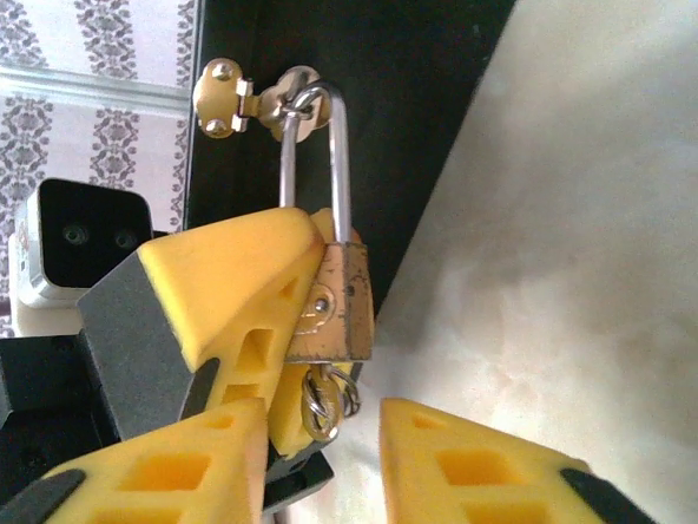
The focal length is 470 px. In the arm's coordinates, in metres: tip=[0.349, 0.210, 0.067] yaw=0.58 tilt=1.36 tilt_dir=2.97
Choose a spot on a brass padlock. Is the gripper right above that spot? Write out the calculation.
Brass padlock: at (342, 299)
Spot straight below the gripper: (553, 412)
Error right in the image: about 0.003 m
Error up in the image: about 0.024 m
Image right, in the arm's axes = (cos(yaw), sin(yaw)) = (cos(0.58), sin(0.58)) = (0.836, 0.548)
Image up, in the arm's axes = (-sin(yaw), cos(yaw)) = (-0.548, 0.836)
Move = error right * image right + error up * image up = 0.003 * (0.836, 0.548) + 0.024 * (-0.548, 0.836) = (-0.011, 0.022) m
New position = tip + move = (0.349, 0.210) + (-0.011, 0.022) = (0.338, 0.232) m
Length of the move = sqrt((-0.011)^2 + 0.022^2) = 0.025 m
Lined up (within 0.02 m)? 0.025 >= 0.02, so no
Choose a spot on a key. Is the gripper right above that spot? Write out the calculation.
Key: at (324, 397)
Spot straight below the gripper: (553, 412)
Error right in the image: about -0.020 m
Error up in the image: about 0.005 m
Image right, in the arm's axes = (cos(yaw), sin(yaw)) = (cos(0.58), sin(0.58)) = (0.836, 0.548)
Image up, in the arm's axes = (-sin(yaw), cos(yaw)) = (-0.548, 0.836)
Move = error right * image right + error up * image up = -0.020 * (0.836, 0.548) + 0.005 * (-0.548, 0.836) = (-0.019, -0.007) m
New position = tip + move = (0.349, 0.210) + (-0.019, -0.007) = (0.330, 0.203) m
Length of the move = sqrt((-0.019)^2 + (-0.007)^2) = 0.02025 m
Lined up (within 0.02 m)? 0.02025 >= 0.02, so no
